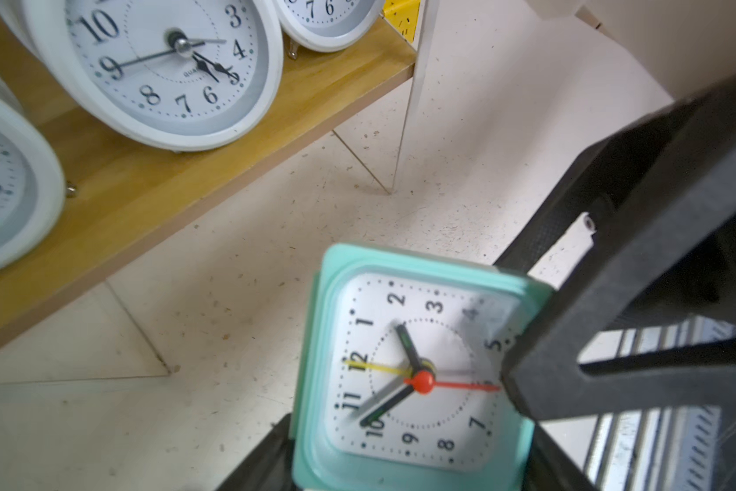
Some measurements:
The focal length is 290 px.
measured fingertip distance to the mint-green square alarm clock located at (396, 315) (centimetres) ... 5
